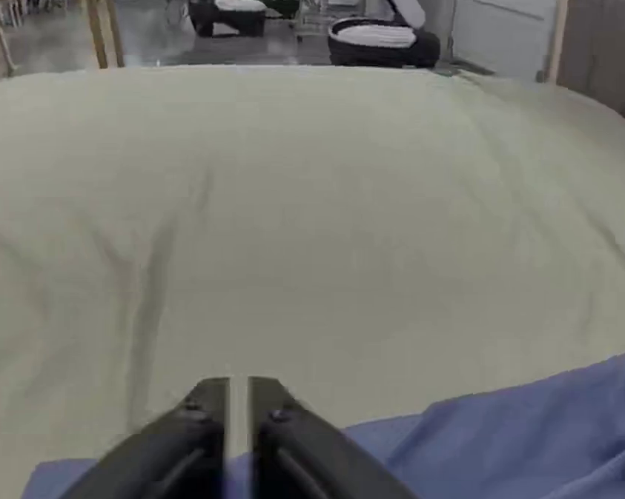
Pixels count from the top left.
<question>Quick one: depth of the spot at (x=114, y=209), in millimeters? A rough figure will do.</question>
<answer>430 mm from the camera.</answer>
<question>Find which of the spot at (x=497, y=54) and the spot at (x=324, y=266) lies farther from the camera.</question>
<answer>That would be the spot at (x=497, y=54).</answer>
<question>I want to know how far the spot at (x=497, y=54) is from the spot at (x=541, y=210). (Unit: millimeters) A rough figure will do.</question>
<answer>Around 2851 mm.</answer>
